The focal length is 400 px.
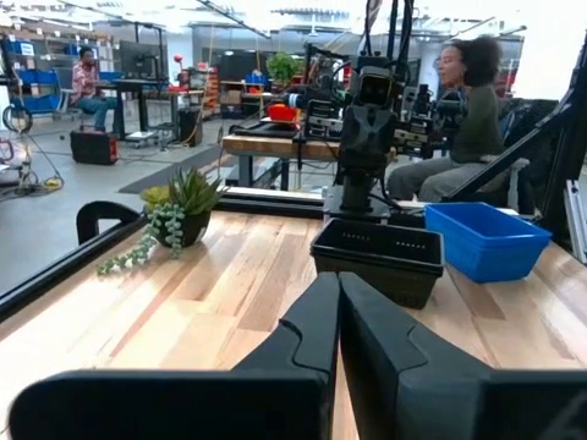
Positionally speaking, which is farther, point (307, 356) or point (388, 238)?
point (388, 238)

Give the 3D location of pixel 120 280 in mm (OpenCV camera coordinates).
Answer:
(-213, 75, 493)

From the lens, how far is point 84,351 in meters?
0.360

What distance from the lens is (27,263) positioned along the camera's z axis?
225.1cm

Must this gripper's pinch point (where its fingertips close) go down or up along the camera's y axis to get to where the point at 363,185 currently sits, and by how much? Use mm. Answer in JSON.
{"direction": "up", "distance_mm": 85}

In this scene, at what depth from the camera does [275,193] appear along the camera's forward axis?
0.872 m

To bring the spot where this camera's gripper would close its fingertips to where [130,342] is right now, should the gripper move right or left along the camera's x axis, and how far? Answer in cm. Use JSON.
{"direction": "left", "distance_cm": 16.7}

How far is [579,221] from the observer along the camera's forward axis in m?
0.644

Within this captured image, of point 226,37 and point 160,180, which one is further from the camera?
point 226,37

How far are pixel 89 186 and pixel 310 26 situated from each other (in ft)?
9.451

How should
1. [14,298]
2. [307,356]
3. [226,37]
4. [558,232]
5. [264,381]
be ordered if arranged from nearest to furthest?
[264,381] → [307,356] → [14,298] → [558,232] → [226,37]

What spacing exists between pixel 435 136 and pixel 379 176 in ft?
0.616

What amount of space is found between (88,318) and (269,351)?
1.351 feet

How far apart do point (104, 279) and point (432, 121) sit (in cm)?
48.2

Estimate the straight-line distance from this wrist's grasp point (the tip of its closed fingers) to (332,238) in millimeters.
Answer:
439

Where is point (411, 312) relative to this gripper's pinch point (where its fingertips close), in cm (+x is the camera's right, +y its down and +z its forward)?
(12.4, 8.8, 34.9)

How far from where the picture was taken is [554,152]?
68.3 cm

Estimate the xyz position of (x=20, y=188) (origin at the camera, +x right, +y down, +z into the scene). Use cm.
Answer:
(-239.6, -27.4, 353.1)

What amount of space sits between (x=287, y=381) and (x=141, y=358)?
36.4 cm

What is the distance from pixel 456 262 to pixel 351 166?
265 mm

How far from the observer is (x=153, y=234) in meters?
0.595

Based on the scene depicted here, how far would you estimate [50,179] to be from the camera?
3.636 meters

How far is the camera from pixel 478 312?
0.463 metres

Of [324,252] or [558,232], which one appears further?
[558,232]

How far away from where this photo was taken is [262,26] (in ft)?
14.807

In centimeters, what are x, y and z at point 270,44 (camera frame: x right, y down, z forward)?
(-25.8, -202.9, 459.1)

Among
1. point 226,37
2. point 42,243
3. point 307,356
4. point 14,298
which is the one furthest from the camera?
point 226,37
